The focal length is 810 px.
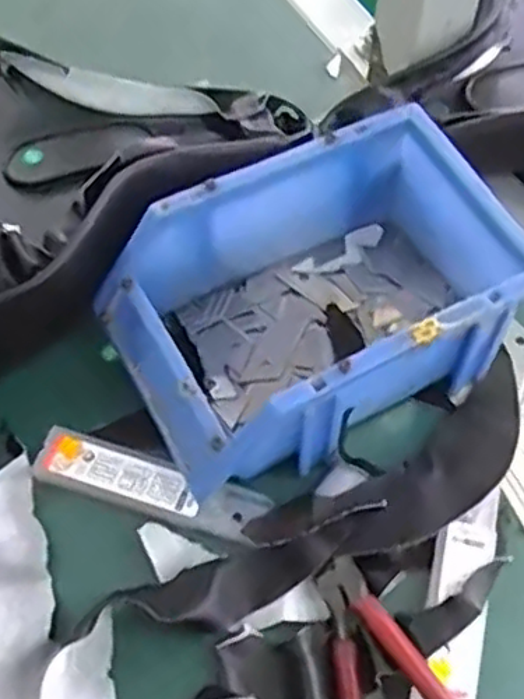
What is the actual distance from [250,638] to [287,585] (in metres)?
0.03

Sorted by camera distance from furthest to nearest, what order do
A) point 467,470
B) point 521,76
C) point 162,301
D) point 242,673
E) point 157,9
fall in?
point 157,9
point 521,76
point 162,301
point 467,470
point 242,673

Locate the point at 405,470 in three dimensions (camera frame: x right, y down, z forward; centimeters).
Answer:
(6.6, 5.6, 36.4)

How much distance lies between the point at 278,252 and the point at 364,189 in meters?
0.06

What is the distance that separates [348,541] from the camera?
34.6cm

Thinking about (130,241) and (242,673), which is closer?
(242,673)

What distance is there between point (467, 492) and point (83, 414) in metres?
0.20

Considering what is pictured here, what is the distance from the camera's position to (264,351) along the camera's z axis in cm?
40.4

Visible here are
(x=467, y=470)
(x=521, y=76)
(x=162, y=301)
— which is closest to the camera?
(x=467, y=470)

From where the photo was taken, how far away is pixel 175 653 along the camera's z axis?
0.34m

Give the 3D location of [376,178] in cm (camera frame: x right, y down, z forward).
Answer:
(5.9, -8.7, 41.9)

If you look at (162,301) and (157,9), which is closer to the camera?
(162,301)

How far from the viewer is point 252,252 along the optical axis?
0.42 meters

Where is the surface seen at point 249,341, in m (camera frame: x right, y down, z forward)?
(-0.006, -0.003, 0.407)

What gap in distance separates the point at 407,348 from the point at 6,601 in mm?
201

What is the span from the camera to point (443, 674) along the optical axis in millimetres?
318

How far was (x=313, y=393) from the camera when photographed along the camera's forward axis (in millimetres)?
316

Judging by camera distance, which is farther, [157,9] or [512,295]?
[157,9]

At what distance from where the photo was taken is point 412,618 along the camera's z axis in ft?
1.10

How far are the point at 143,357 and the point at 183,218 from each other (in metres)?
0.07

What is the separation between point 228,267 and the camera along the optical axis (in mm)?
417

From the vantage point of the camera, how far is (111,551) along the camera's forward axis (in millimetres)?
354

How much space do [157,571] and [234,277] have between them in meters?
0.16
